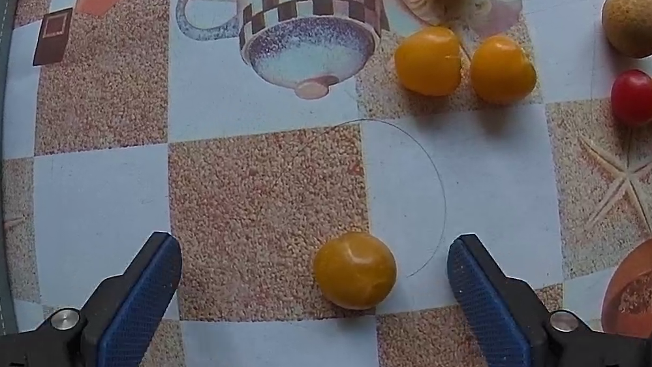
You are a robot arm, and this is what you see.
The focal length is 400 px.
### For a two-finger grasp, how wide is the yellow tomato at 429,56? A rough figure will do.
Around 0.02 meters

